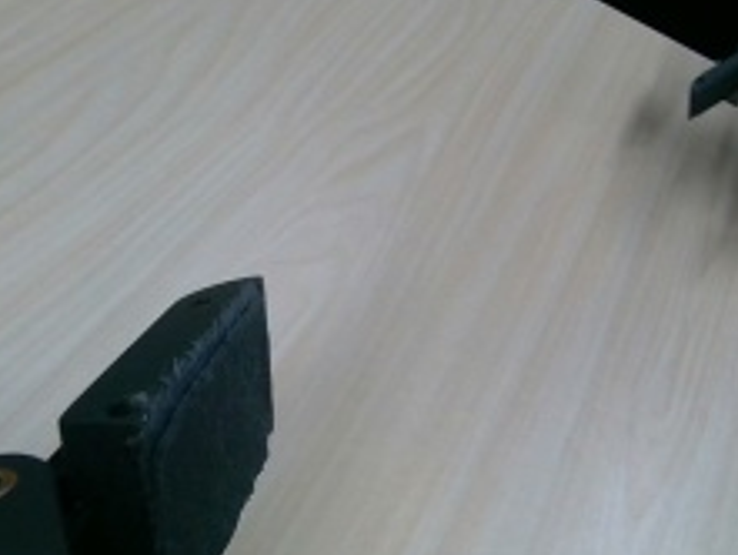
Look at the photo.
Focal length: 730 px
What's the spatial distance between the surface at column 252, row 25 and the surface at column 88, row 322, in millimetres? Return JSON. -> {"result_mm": 206}
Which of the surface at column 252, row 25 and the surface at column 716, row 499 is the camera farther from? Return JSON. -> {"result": "surface at column 252, row 25"}
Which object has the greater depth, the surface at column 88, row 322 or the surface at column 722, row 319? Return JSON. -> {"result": "surface at column 722, row 319"}
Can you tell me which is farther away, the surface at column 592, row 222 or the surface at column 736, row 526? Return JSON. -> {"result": "surface at column 592, row 222"}
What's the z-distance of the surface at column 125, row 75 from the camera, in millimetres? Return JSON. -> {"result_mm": 377}
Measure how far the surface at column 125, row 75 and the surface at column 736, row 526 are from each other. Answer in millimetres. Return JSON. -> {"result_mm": 355}
